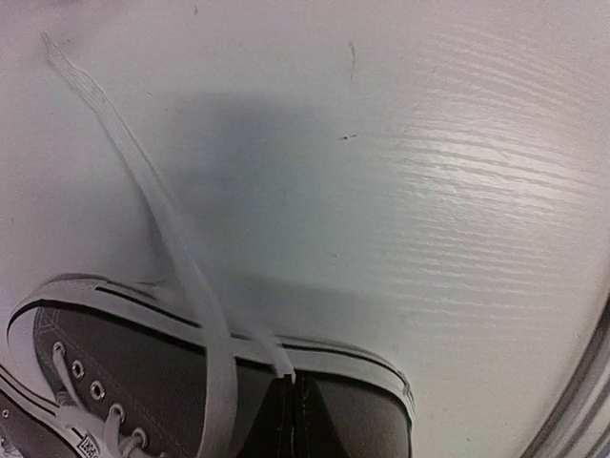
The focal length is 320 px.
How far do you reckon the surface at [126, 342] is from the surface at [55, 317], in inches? 2.0 in
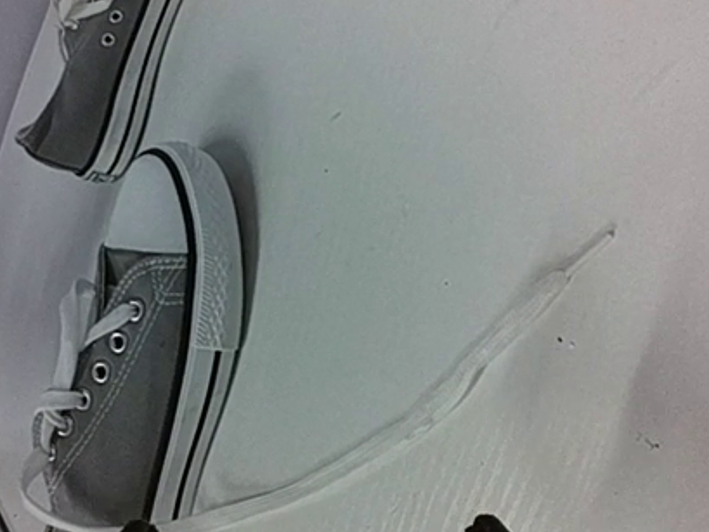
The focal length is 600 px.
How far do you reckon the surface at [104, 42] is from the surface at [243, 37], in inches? 4.2 in
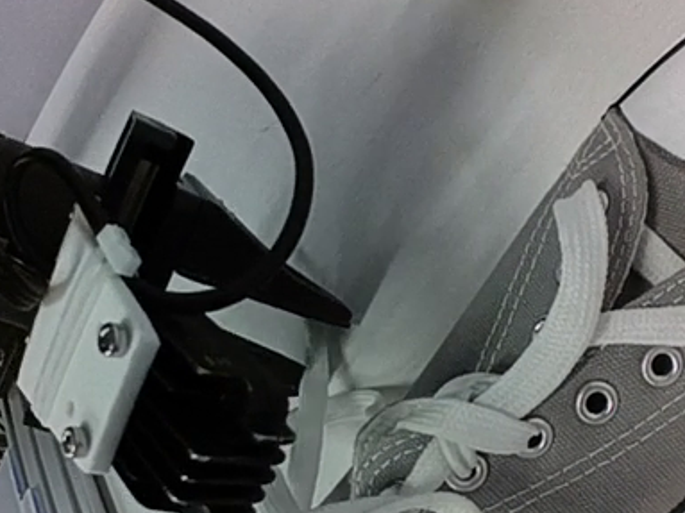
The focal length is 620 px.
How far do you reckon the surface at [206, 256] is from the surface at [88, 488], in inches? 8.7 in
